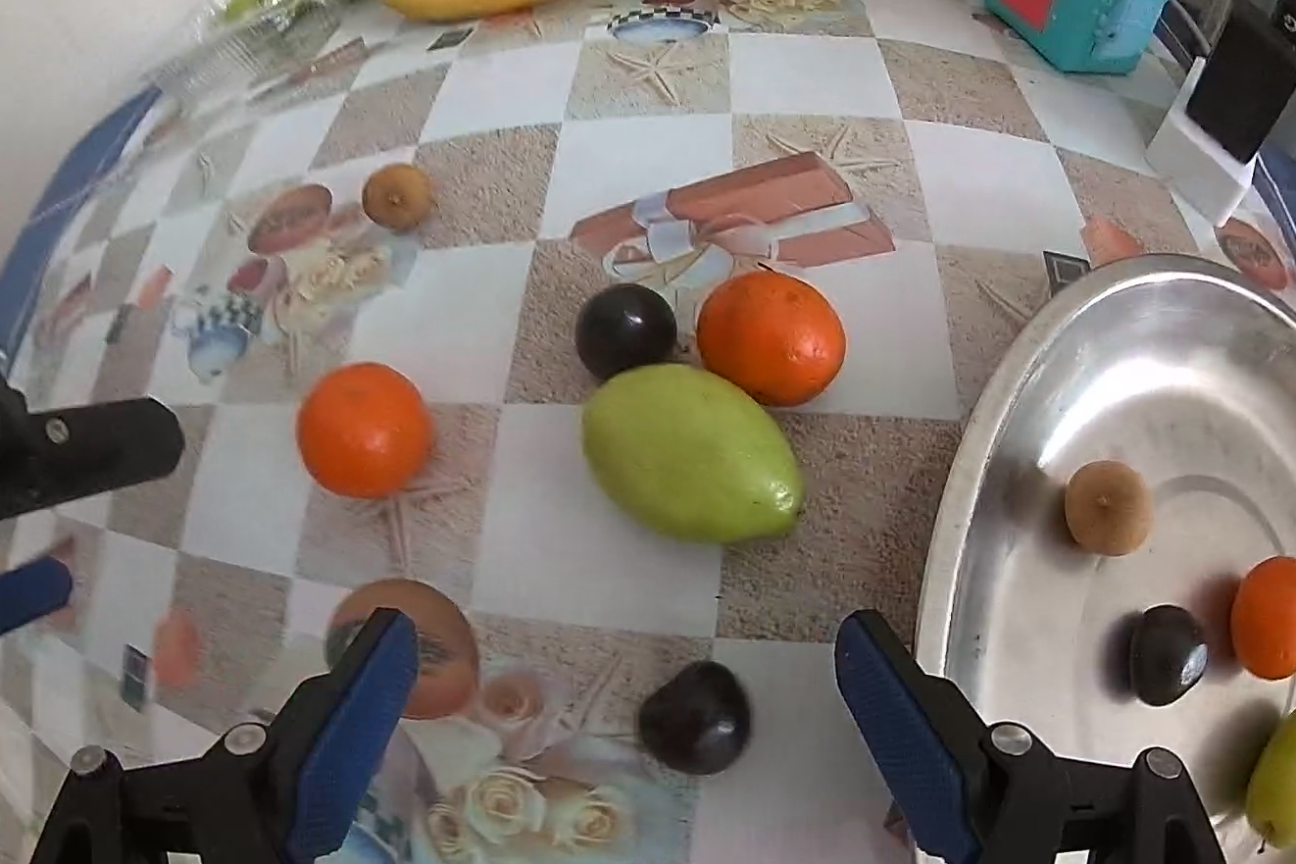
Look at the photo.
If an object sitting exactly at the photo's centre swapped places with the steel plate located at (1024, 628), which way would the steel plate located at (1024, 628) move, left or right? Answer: Left.
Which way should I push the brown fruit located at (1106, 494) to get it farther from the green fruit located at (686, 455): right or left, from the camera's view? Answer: Right.
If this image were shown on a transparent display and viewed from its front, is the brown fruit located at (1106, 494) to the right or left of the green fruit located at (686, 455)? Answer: Right.
